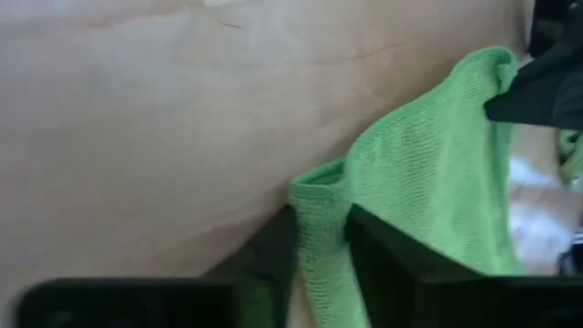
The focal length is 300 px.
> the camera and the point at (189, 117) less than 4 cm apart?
no
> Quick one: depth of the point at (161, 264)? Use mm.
The point at (161, 264) sits about 76 mm away.
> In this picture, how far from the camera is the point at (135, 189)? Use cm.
Looks like 6.9 cm.
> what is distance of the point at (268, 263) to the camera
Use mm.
Estimated at 63 mm.
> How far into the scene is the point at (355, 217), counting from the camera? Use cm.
Close to 9.3 cm.
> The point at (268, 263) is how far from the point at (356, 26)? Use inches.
About 3.2 in.
